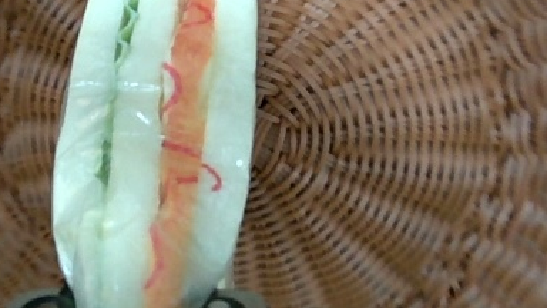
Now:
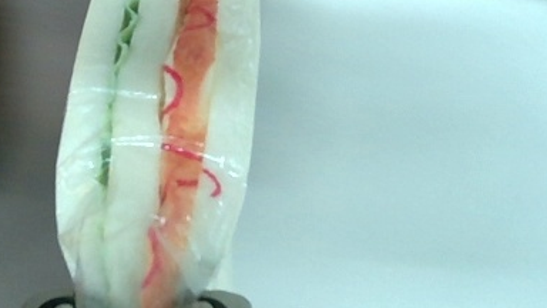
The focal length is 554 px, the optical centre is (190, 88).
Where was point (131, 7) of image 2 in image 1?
moved
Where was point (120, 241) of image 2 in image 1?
moved
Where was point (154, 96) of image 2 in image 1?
moved
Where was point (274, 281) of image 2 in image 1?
out of view
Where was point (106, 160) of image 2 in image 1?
moved
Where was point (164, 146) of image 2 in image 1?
moved
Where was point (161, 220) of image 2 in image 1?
moved
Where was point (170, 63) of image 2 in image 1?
moved
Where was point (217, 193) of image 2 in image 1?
moved
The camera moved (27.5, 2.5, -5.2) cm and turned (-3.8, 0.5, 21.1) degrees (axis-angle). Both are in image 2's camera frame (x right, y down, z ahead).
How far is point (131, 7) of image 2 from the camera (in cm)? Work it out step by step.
Match in image 1: it moved, so can't triangulate
Depth by eye ~ 15.2 cm
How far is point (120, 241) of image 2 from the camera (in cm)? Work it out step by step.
Match in image 1: it moved, so can't triangulate
Depth by eye ~ 12.0 cm
